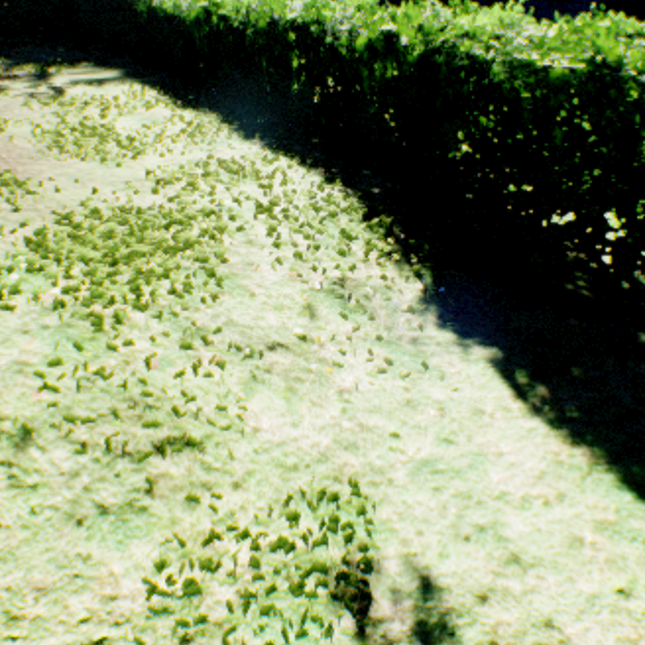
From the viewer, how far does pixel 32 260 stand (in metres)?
6.04

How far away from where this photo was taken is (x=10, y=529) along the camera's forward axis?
417 cm

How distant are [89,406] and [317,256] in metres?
2.88

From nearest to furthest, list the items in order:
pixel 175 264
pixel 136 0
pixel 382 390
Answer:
pixel 382 390, pixel 175 264, pixel 136 0

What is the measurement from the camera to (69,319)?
5.39 m

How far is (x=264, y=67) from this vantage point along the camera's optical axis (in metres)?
12.3

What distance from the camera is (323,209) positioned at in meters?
7.81

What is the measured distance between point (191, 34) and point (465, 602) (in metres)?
15.0

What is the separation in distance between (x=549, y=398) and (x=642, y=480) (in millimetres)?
1078

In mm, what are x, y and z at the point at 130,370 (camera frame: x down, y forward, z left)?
(339, 5040, 1495)

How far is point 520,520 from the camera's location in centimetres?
475

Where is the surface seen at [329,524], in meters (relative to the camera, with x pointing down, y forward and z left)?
(1.32, 4.58, -0.05)

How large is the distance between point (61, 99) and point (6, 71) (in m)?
4.88

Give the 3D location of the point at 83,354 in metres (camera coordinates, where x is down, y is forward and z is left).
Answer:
(0.21, 4.88, 1.81)

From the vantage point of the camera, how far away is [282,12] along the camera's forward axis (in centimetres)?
1152

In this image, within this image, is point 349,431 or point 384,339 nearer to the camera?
point 349,431

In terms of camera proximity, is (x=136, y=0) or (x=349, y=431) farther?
(x=136, y=0)

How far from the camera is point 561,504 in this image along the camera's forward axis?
16.0 feet

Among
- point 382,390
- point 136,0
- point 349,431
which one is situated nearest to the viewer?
point 349,431

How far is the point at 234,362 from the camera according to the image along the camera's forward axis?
5.45 m

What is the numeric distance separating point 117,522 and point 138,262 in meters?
2.74

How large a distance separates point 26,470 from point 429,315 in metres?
4.16

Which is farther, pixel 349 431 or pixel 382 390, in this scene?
pixel 382 390
